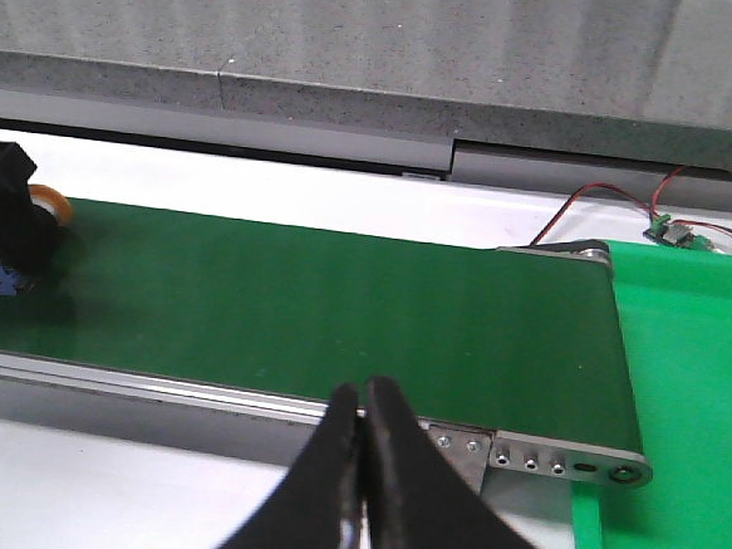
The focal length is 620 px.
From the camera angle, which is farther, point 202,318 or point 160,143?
point 160,143

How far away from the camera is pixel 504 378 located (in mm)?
353

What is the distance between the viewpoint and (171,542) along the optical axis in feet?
1.15

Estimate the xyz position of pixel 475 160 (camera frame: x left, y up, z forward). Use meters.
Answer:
(-0.106, 0.111, 0.599)

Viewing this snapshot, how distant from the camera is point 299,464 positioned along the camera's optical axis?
8.4 cm

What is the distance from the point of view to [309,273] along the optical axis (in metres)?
0.41

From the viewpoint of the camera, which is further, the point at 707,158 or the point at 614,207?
the point at 614,207

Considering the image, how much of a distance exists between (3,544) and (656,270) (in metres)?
0.48

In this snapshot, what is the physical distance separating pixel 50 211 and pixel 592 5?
0.64 meters

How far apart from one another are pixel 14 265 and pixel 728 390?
0.47 meters

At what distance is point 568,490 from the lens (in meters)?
0.38

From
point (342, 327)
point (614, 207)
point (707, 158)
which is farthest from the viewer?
point (614, 207)

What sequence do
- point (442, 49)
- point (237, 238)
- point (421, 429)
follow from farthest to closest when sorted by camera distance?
point (442, 49)
point (237, 238)
point (421, 429)

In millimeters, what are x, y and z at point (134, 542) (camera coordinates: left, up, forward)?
(129, -149, 350)

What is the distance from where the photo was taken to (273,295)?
15.63 inches

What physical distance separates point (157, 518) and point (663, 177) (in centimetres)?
50.1

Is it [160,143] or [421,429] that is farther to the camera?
[160,143]

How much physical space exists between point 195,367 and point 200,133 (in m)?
0.34

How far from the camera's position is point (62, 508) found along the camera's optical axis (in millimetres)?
363

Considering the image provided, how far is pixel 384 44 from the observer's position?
630 millimetres

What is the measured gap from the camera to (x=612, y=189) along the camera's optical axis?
58.5 centimetres

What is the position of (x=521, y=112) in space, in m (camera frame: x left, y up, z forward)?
(-0.136, 0.142, 0.541)

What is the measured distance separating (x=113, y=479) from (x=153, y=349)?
0.09 m
